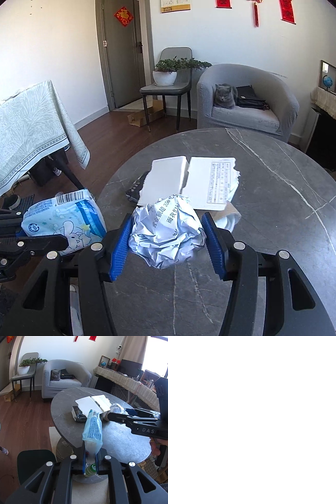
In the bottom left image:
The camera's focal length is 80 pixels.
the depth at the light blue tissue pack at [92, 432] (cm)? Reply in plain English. The light blue tissue pack at [92, 432] is at a depth of 8.7 centimetres.
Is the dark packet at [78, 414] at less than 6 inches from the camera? no
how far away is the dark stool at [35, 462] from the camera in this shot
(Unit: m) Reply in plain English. The dark stool at [35, 462] is at a depth of 0.371 metres.
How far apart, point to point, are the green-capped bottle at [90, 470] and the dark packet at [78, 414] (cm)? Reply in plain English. The distance separating the green-capped bottle at [90, 470] and the dark packet at [78, 414] is roughly 29.9 centimetres.
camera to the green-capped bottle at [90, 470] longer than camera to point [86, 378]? no
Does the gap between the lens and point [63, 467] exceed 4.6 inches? no
